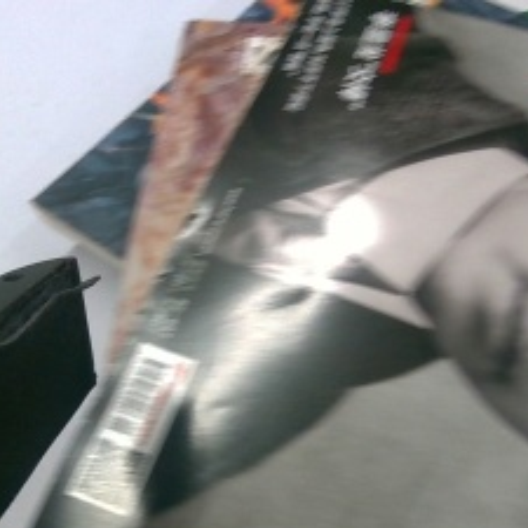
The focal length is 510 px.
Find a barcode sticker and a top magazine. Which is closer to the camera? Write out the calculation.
Barcode sticker: at (111, 470), depth: about 12.2 cm
Top magazine: at (468, 158), depth: about 16.5 cm
Depths: 12.2 < 16.5
Closer: barcode sticker
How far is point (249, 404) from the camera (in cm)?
13.1
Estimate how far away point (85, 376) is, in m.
0.085
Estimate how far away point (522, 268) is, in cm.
14.9
